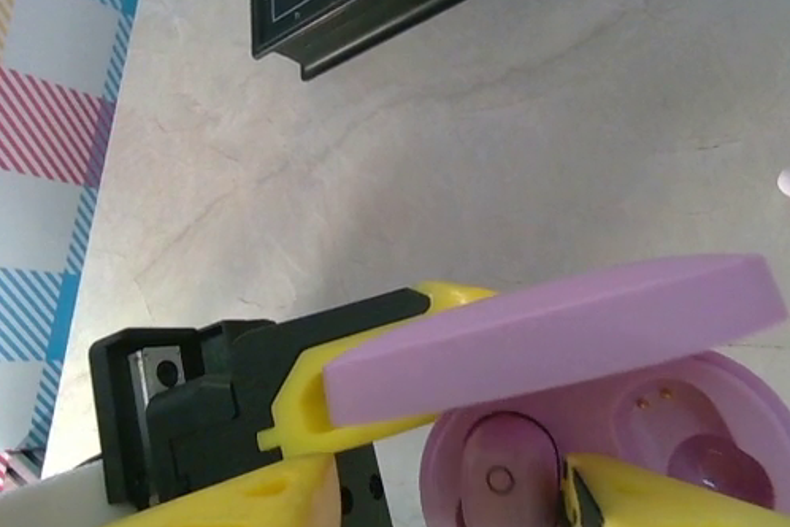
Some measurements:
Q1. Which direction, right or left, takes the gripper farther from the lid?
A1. left

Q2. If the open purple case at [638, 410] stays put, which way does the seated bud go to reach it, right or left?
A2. right

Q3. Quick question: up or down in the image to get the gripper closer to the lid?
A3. up

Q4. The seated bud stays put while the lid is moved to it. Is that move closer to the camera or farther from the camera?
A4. farther

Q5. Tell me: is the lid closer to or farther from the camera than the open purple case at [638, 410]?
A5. closer

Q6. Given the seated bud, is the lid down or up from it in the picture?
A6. up

